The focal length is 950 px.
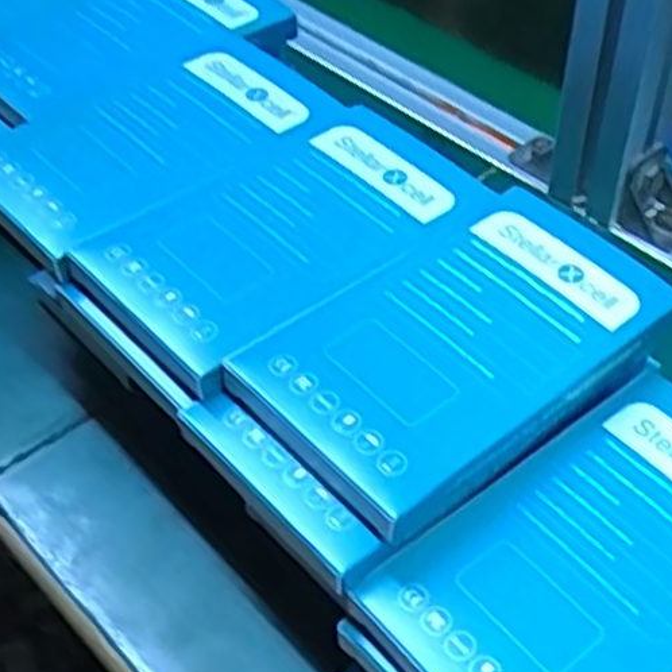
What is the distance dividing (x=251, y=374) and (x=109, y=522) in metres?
0.099

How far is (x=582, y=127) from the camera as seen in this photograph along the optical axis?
448 mm

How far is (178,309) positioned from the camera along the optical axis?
1.026 feet

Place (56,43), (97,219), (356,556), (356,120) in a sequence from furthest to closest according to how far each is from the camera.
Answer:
(56,43) > (356,120) > (97,219) > (356,556)

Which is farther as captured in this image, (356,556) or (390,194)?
(390,194)

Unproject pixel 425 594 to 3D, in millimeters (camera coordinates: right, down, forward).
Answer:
(26, 74, 263)

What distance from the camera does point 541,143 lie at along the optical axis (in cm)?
49.8

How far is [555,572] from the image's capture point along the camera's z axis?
267mm

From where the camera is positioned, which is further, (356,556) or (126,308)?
(126,308)

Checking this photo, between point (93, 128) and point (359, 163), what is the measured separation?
0.106 metres

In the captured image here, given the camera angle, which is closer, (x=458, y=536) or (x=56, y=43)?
(x=458, y=536)

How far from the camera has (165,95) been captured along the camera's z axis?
1.304 feet

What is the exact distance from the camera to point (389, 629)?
26.5 cm

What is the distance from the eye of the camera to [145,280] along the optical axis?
0.322m

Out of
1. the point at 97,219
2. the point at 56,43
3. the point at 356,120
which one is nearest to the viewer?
the point at 97,219

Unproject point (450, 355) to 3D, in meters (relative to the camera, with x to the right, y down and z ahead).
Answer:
(0.036, 0.007, 0.294)

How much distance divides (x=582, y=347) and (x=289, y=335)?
0.092m

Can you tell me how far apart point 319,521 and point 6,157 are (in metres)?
0.199

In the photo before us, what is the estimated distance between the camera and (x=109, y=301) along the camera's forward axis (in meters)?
0.331

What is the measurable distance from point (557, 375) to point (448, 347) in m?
0.035

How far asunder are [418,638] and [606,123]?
269 mm

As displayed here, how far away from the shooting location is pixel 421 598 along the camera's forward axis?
10.33 inches

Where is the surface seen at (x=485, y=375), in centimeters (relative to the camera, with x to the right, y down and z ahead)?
(4.6, 1.3, 28.8)
